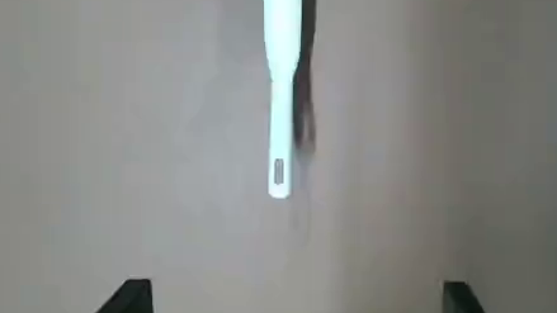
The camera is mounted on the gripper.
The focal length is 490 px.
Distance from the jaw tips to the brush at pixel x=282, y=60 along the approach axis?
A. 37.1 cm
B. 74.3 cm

A

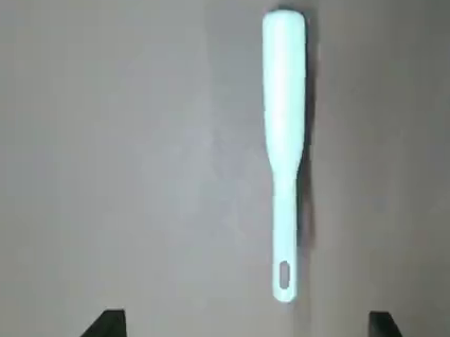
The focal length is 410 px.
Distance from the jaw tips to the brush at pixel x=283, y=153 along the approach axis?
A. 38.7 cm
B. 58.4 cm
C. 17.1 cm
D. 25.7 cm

D

